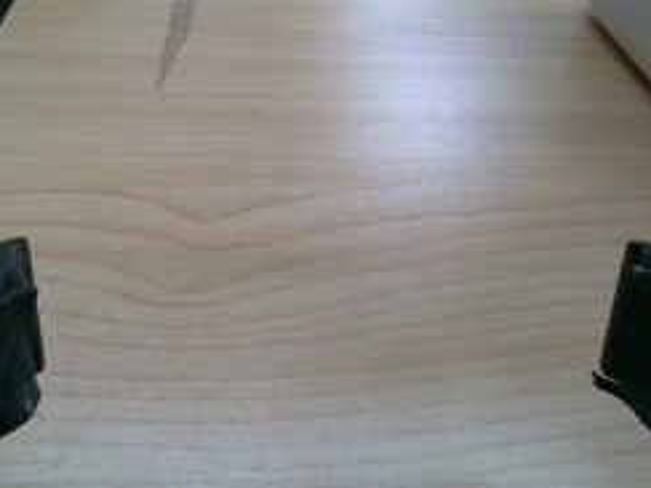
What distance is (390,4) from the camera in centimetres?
26.1

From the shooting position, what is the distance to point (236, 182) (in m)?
0.17

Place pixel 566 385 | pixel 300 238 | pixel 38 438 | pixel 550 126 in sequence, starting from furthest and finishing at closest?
pixel 550 126, pixel 300 238, pixel 566 385, pixel 38 438

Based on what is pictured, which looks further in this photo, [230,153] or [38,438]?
[230,153]

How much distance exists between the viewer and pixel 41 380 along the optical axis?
0.410 ft

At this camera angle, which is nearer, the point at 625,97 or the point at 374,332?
the point at 374,332

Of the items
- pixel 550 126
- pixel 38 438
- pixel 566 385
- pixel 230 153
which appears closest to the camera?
pixel 38 438

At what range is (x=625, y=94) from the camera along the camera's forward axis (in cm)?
22.4

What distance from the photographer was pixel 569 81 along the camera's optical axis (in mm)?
228

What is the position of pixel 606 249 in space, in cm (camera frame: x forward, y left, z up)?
(17.0, -7.7, -0.2)

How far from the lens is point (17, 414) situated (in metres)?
0.08

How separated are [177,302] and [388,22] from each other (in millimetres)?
164

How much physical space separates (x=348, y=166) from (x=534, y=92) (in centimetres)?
8.4

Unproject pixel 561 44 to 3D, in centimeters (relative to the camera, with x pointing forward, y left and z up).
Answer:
(24.6, -9.4, 8.1)

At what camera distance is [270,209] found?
0.553ft

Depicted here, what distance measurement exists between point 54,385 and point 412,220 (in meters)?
0.10

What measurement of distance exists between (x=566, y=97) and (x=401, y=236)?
99mm

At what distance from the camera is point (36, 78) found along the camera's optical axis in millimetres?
204

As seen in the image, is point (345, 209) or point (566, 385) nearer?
point (566, 385)

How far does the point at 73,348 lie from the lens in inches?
5.19

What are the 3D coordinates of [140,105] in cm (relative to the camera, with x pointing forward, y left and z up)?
(19.7, 6.5, 4.9)

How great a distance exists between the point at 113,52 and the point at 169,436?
160 mm

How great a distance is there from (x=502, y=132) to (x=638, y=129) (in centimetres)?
4.8
